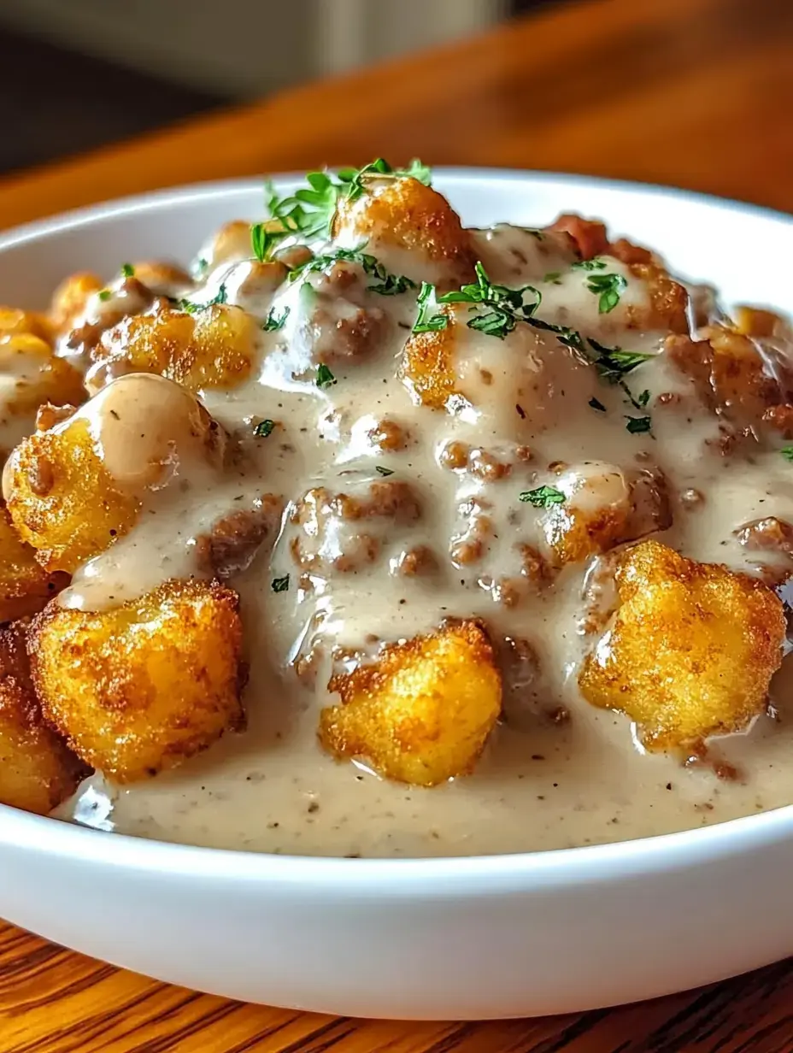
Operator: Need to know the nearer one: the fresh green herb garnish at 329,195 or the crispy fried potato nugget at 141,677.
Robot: the crispy fried potato nugget
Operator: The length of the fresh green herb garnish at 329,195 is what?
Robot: 0.028 meters
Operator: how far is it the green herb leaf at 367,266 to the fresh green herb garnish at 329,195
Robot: 0.034 meters
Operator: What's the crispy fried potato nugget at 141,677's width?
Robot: 0.030 meters
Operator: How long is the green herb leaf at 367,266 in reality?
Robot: 0.020 meters
